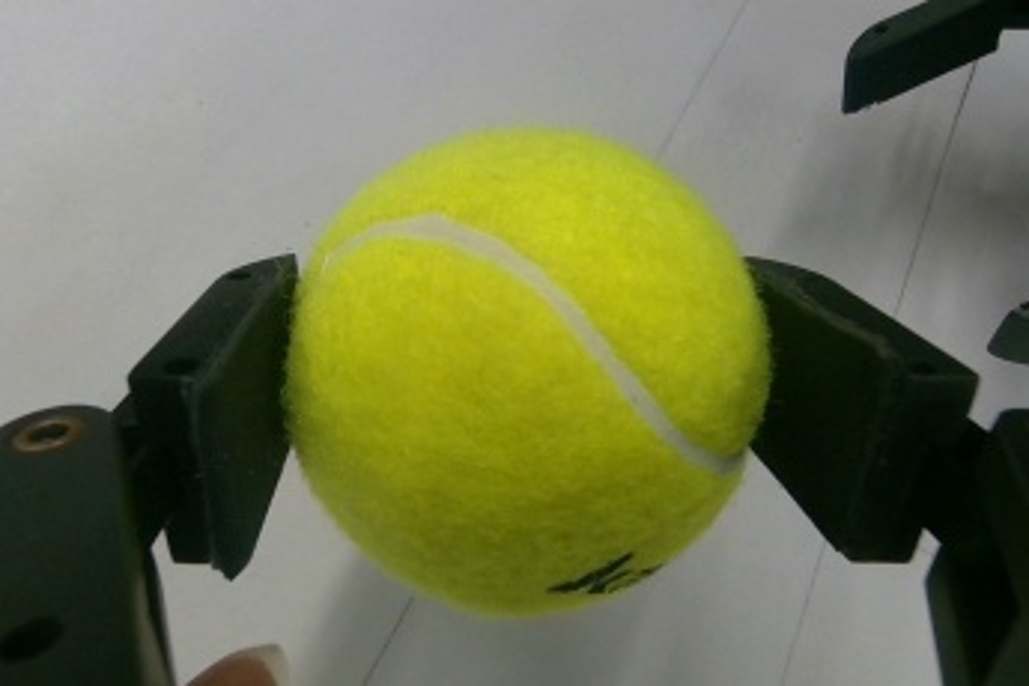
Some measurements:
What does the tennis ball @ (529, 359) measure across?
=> Roughly 2.7 in
